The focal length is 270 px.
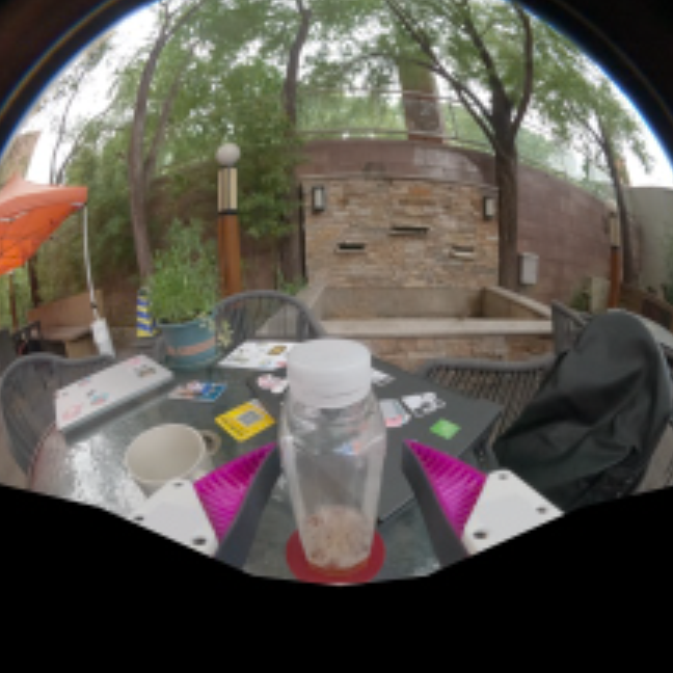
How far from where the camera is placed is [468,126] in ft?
8.150

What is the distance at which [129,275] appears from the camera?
2838mm

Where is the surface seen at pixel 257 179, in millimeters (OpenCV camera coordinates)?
(-816, -1603, 2355)

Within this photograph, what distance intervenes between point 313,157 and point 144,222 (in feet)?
7.168

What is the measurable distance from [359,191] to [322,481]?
10.895ft

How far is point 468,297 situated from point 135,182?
171.87 inches

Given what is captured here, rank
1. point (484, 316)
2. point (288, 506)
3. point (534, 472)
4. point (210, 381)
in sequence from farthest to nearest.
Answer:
1. point (484, 316)
2. point (210, 381)
3. point (534, 472)
4. point (288, 506)

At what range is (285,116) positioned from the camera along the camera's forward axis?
2.157m

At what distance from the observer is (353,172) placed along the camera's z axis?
2.884 meters

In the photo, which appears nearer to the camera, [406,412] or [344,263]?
[406,412]

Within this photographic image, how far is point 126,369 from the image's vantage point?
0.504 m

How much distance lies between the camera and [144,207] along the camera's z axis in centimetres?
227.1

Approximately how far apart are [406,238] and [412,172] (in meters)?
0.880

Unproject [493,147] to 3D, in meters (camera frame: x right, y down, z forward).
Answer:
(1.944, -2.358, 2.300)

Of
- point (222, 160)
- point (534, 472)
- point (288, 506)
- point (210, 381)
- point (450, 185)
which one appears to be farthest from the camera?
point (450, 185)

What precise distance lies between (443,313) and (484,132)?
2494mm

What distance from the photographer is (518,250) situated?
2979mm

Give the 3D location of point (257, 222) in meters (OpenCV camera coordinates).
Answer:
(-0.788, -1.124, 2.450)

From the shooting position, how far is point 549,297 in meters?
3.149

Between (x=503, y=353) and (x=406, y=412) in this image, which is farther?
(x=503, y=353)

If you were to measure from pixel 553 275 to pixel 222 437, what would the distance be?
14.717ft

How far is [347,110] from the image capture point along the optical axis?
8.454ft

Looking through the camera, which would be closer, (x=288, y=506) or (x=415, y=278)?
(x=288, y=506)
